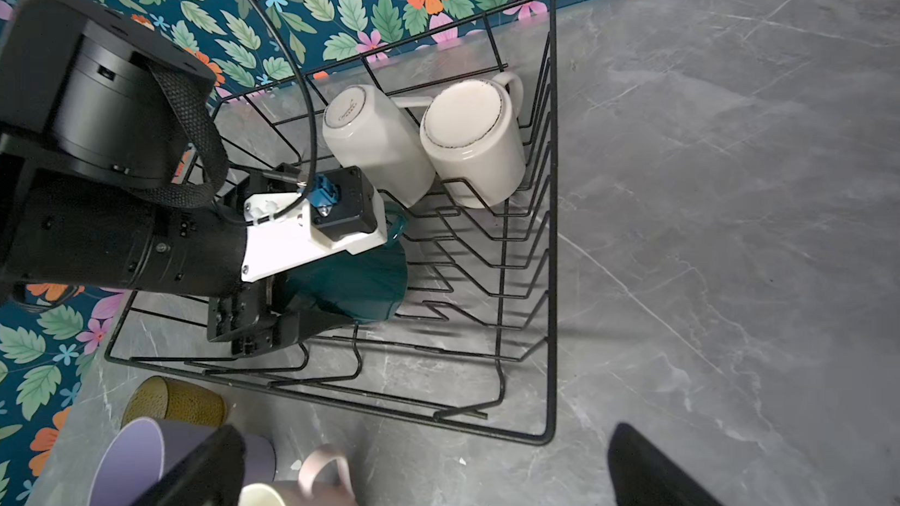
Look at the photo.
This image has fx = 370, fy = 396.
Query: How far apart sideways are the gripper tips and the green mug @ (354, 284), and in what direction in mm?
Result: left: 47
Query: camera to the white mug @ (378, 143) distance pls
I need it in mm. Digits only.
Result: 333
Query: Aligning with the white mug @ (378, 143). Lateral correction? Vertical correction in mm?
Result: left: 35 / up: 9
Query: Could you estimate how far the green mug @ (354, 284) is from the camera in mm? Digits only.
Result: 278
